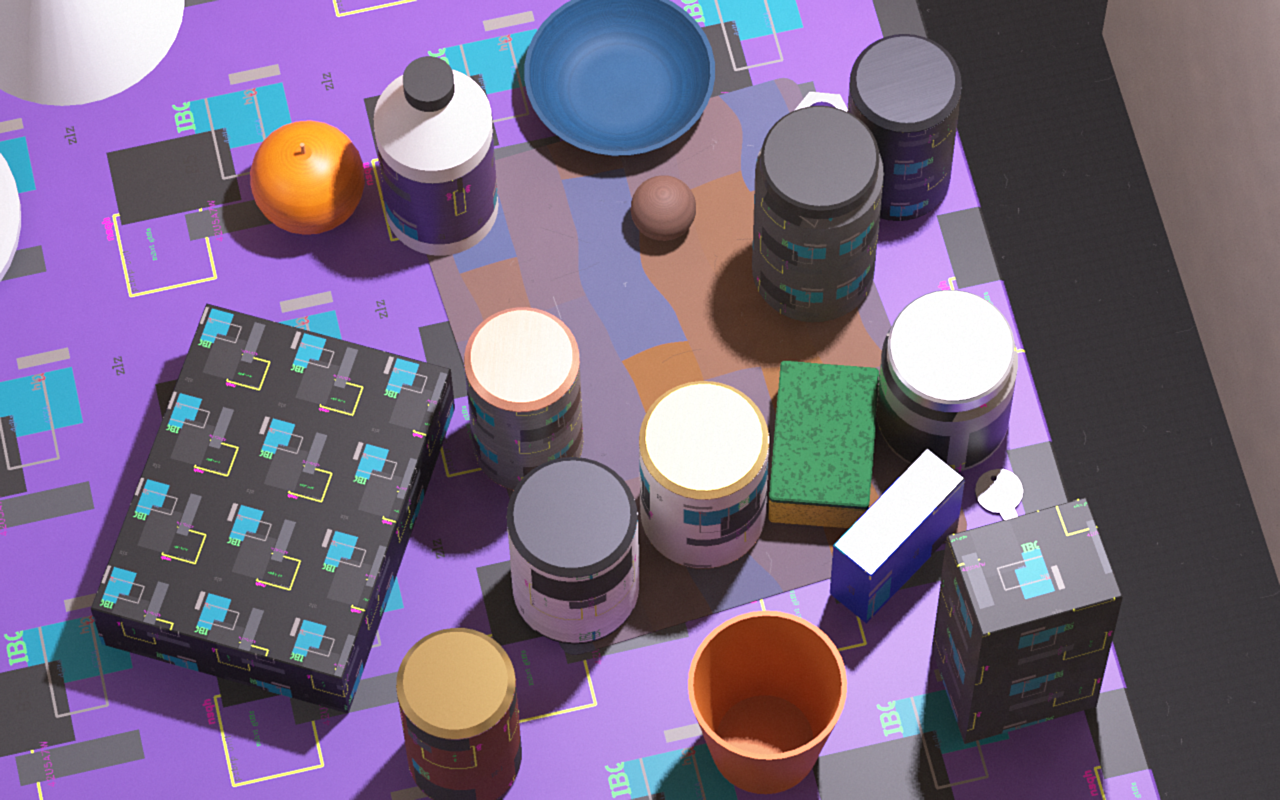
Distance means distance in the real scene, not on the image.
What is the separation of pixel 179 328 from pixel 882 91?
0.449m

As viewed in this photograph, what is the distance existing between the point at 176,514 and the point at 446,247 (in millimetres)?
251

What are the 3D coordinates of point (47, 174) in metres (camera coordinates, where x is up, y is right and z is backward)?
(0.139, -0.364, -2.728)

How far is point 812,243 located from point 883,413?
114 mm

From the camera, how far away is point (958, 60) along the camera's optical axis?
367.5 centimetres

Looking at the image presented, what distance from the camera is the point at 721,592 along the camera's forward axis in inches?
102.61

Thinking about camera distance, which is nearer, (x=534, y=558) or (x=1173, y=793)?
(x=534, y=558)

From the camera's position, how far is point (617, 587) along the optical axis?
2536mm

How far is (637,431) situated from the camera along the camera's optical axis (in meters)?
2.650

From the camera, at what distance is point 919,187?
2.669 metres

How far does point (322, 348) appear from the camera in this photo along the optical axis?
2614mm

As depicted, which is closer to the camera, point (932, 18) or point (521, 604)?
point (521, 604)

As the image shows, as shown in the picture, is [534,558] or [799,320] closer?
[534,558]

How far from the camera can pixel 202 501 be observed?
2573 millimetres

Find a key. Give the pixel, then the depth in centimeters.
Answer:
(999,493), 262.9 centimeters

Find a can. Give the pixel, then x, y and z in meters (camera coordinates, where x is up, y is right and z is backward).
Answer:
[703,474], at (-0.042, 0.036, -2.518)

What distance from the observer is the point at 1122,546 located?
137.40 inches

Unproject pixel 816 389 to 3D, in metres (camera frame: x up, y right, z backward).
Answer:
(0.006, 0.104, -2.621)

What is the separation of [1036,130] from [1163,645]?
0.462m
